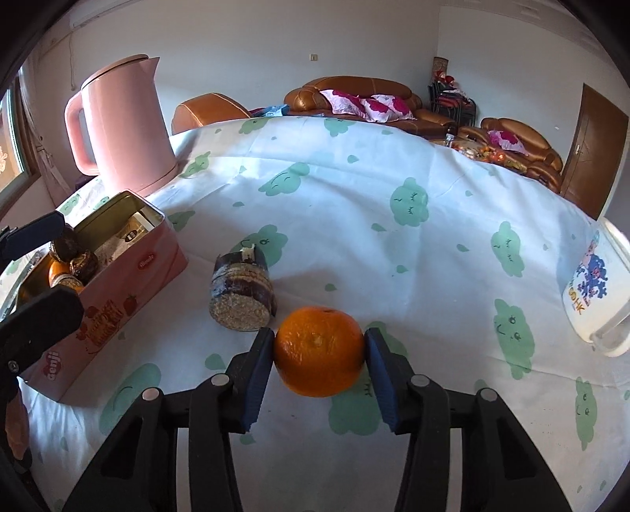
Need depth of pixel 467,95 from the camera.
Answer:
About 253.3 cm.
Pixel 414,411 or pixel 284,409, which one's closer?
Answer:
Pixel 414,411.
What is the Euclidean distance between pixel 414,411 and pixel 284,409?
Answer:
Close to 7.3 cm.
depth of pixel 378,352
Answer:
It's roughly 9.3 cm from the lens.
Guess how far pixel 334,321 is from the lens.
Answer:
Depth: 11.0 cm.
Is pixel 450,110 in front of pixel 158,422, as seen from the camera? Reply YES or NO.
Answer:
NO
